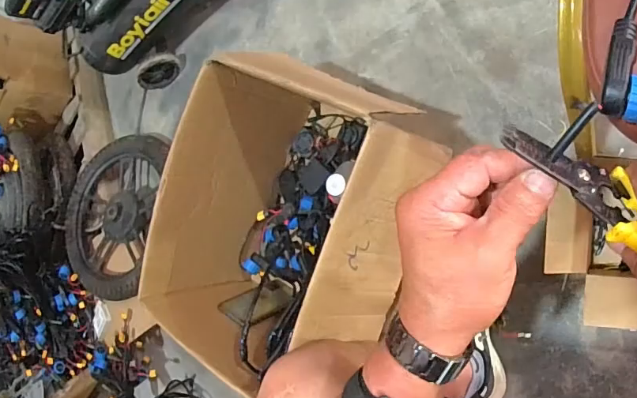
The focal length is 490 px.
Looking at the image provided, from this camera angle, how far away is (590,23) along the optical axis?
289 mm

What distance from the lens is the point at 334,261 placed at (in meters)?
0.57

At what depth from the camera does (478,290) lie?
23.6 cm

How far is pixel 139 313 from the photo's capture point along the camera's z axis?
111.5 centimetres

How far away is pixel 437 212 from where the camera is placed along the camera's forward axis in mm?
250

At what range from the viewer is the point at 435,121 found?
0.78 m

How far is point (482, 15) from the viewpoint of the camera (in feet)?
2.54

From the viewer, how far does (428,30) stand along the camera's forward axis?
0.82m

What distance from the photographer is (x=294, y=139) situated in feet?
3.03
